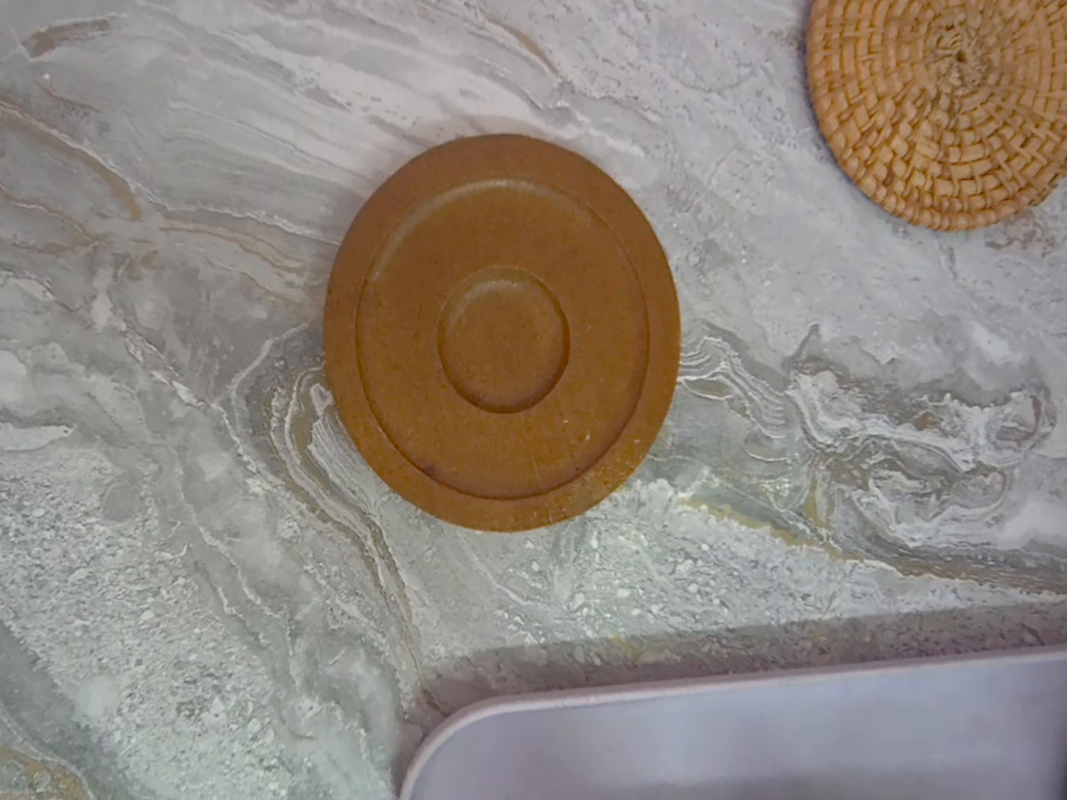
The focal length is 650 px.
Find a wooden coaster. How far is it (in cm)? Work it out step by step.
Position in the image: (504, 313)
Edges: (325, 332), (678, 332)
Apparent span = 678 - 325 = 353 px
Actual span ≈ 10.7 cm
Depth = focal length · actual span / apparent span = 650 · 10.7 / 353 = 19.7 cm
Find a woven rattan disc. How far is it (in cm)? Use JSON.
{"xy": [955, 47], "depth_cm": 21.4}
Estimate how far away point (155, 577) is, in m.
0.20
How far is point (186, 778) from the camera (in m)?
0.20
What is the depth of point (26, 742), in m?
0.19
